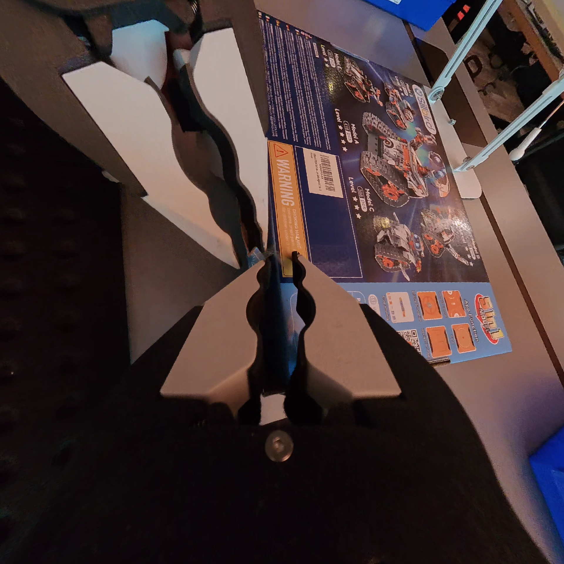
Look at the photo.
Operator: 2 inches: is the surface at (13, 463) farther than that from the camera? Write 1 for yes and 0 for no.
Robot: 1
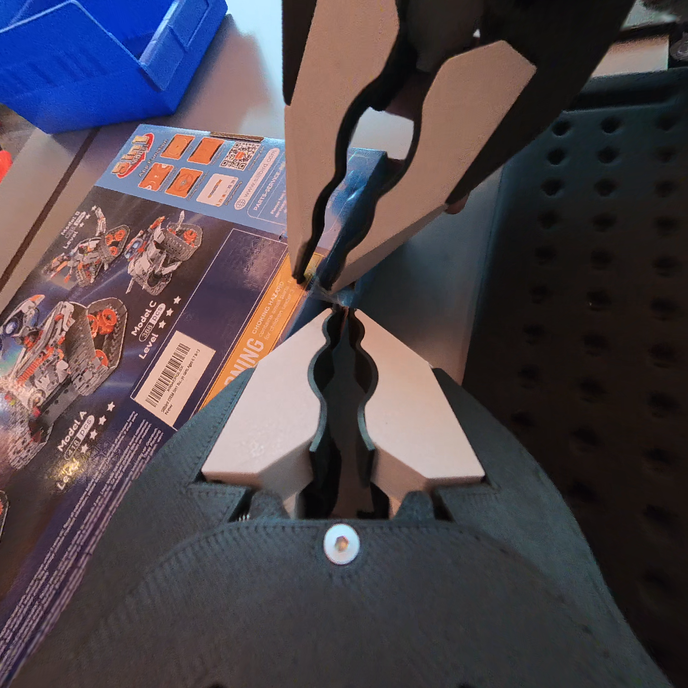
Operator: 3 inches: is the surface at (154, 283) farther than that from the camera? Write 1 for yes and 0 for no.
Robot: 1
